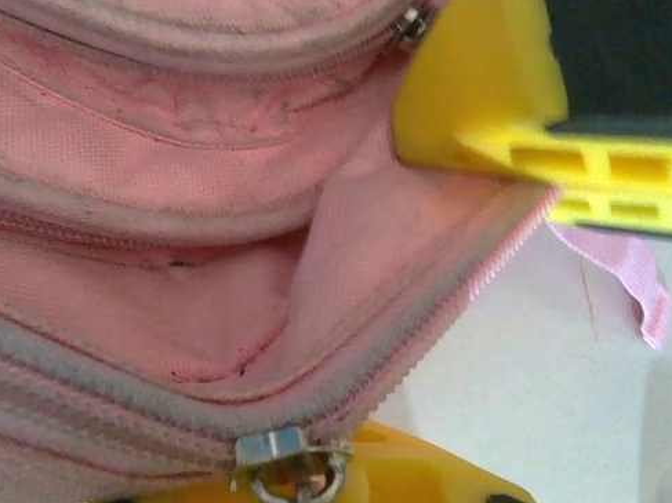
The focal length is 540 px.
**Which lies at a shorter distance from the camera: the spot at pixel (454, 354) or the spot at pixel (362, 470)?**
The spot at pixel (362, 470)

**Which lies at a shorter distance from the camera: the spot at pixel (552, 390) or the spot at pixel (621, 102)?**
The spot at pixel (621, 102)

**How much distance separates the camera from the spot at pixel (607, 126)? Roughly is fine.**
7 centimetres

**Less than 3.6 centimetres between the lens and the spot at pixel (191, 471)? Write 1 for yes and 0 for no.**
0

